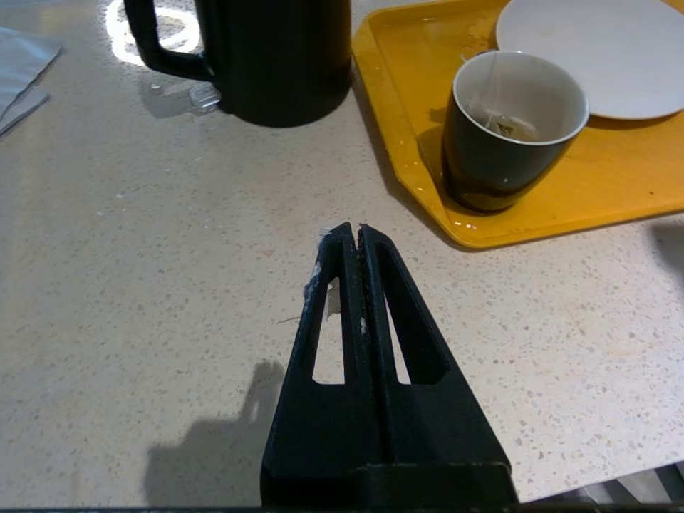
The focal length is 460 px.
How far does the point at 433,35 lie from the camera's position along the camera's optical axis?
502 mm

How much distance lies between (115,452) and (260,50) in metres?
0.31

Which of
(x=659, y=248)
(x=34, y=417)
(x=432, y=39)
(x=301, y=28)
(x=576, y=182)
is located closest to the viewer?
(x=34, y=417)

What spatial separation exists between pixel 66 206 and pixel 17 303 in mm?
90

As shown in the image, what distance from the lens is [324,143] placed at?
42.9 cm

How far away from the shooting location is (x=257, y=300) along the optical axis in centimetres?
35.0

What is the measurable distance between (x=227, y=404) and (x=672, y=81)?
1.638 ft

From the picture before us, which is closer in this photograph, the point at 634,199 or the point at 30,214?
the point at 30,214

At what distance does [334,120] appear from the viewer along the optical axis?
0.44m

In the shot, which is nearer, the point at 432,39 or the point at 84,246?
the point at 84,246

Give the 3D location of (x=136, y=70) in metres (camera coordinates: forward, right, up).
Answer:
(0.465, -0.210, 0.190)

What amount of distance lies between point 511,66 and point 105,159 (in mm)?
346

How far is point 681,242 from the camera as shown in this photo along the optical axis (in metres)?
0.39

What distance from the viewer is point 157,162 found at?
40.8 cm

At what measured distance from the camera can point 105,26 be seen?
0.50 metres

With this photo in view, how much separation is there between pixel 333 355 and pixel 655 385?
0.742 ft

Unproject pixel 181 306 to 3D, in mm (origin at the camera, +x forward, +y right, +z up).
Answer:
(344, -121, -37)

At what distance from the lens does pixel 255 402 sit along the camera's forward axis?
0.31 metres

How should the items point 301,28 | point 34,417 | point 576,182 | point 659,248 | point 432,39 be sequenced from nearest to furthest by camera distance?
point 34,417, point 301,28, point 659,248, point 576,182, point 432,39

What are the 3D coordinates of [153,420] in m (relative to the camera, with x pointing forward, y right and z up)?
(0.304, -0.127, -0.110)

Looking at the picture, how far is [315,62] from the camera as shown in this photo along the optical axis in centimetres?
39.3

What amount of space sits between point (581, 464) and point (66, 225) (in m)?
0.42

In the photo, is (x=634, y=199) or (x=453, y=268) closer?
(x=453, y=268)
